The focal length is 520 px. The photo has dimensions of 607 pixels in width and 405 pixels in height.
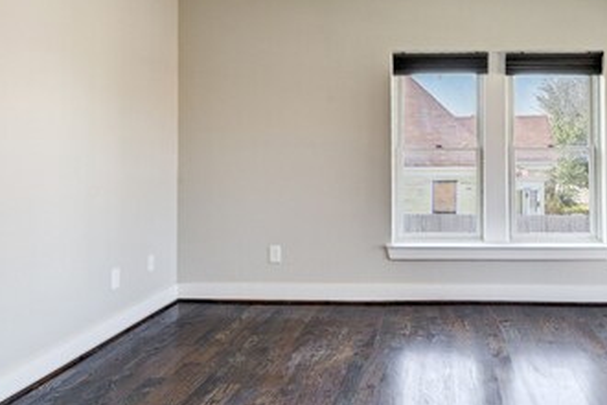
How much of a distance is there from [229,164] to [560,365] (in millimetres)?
2676

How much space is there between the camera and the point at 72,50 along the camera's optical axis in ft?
10.3

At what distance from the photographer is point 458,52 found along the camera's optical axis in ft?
12.0

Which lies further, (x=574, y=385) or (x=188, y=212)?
(x=188, y=212)

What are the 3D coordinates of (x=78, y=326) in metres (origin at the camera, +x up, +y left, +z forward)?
(-0.67, 1.21, 3.37)

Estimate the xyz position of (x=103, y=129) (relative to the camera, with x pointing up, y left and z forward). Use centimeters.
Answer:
(47, 117, 343)

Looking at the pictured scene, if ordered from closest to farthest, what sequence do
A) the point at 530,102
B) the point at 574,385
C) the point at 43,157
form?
1. the point at 574,385
2. the point at 43,157
3. the point at 530,102

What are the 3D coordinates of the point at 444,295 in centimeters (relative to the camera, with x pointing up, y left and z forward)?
(-69, -107, 386)

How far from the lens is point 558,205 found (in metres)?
3.69

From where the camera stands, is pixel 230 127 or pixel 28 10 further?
pixel 230 127

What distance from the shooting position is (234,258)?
421 cm

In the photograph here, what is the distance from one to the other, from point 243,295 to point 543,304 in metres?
2.25

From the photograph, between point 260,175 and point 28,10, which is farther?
point 260,175

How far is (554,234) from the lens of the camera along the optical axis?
3.71 meters

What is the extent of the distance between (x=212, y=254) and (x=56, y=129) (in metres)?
1.55

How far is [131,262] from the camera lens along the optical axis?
3.79m

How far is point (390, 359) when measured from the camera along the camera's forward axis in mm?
3009

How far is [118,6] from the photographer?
3.46m

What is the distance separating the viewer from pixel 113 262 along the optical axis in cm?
361

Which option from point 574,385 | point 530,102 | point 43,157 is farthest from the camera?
point 530,102

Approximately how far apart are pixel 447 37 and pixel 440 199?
1247mm

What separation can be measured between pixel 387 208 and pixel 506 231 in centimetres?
93

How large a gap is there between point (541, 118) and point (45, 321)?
3372 millimetres
